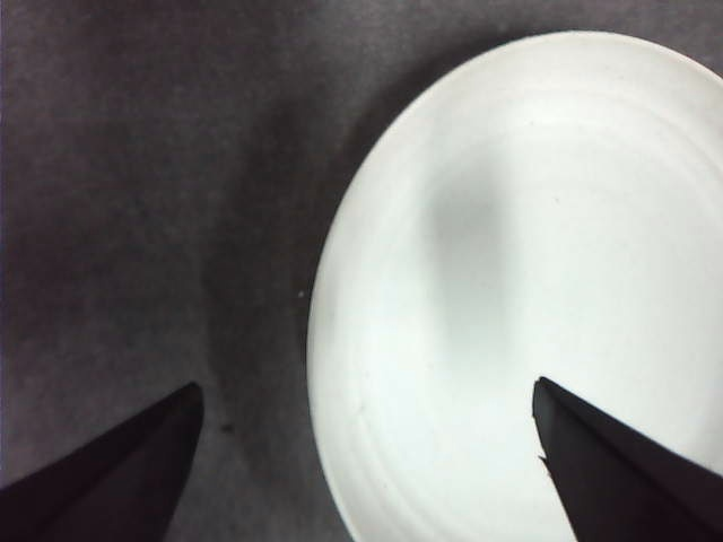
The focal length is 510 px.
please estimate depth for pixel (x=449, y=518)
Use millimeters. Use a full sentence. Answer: Looking through the camera, pixel (x=449, y=518) is about 174 millimetres away.
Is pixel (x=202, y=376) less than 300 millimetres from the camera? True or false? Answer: True
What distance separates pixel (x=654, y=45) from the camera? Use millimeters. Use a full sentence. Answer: Pixel (x=654, y=45) lies at roughly 175 millimetres from the camera.
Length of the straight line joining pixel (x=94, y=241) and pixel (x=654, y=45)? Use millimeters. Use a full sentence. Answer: Going straight from pixel (x=94, y=241) to pixel (x=654, y=45) covers 193 millimetres.
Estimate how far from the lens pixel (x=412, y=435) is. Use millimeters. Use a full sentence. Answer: Pixel (x=412, y=435) appears at a camera distance of 174 millimetres.
